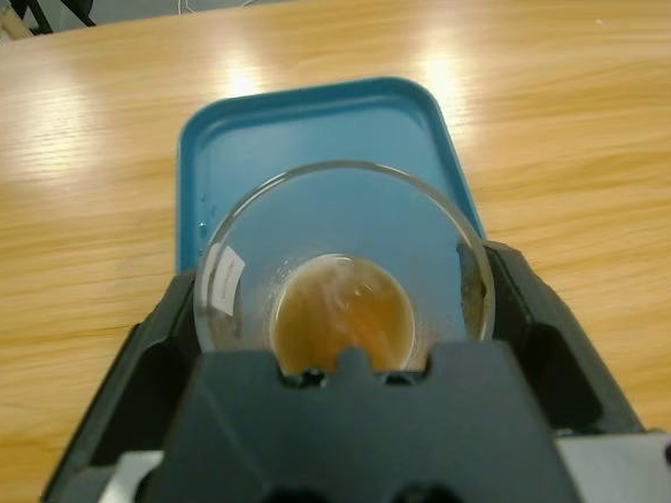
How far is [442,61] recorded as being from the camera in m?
0.267

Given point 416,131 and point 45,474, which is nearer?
point 45,474

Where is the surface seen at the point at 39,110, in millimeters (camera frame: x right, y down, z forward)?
(-221, -105, 264)

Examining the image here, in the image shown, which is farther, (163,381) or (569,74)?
(569,74)

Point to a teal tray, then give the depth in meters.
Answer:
(314,124), 0.242 meters

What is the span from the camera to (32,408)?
0.172 meters

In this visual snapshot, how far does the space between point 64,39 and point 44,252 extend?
202 millimetres

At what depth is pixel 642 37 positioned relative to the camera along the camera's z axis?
273 millimetres

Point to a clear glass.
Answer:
(236, 227)

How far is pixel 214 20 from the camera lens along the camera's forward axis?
0.296 metres

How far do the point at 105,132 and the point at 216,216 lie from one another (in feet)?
0.375

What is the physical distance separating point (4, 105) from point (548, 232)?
401 mm

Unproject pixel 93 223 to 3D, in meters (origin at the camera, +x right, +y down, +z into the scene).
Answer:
(-0.151, -0.017, 0.219)

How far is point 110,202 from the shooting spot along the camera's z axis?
0.737ft

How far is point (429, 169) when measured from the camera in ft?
0.729

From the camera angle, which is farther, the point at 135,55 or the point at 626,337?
the point at 135,55

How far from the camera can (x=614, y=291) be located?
7.25 inches

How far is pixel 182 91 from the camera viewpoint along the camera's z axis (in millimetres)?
264

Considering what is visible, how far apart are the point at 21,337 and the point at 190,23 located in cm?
26.4
